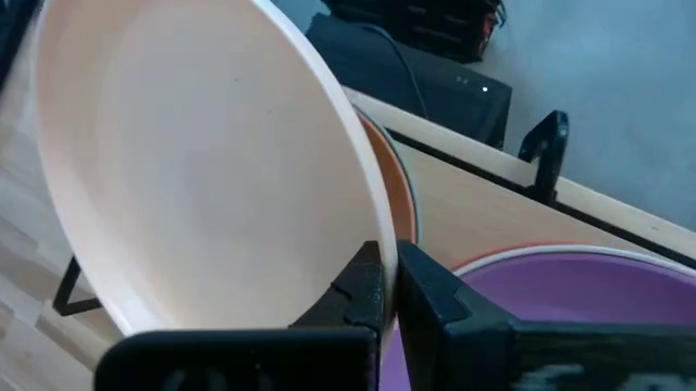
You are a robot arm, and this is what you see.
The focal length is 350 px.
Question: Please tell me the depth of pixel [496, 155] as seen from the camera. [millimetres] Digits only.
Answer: 333

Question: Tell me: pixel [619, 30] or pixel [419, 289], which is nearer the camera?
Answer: pixel [419, 289]

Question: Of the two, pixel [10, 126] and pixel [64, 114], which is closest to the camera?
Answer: pixel [64, 114]

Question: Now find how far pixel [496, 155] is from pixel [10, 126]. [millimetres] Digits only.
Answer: 658

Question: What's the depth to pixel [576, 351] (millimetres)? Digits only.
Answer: 35

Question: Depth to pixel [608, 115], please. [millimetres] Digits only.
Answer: 1006

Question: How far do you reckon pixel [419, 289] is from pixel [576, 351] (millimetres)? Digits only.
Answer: 40

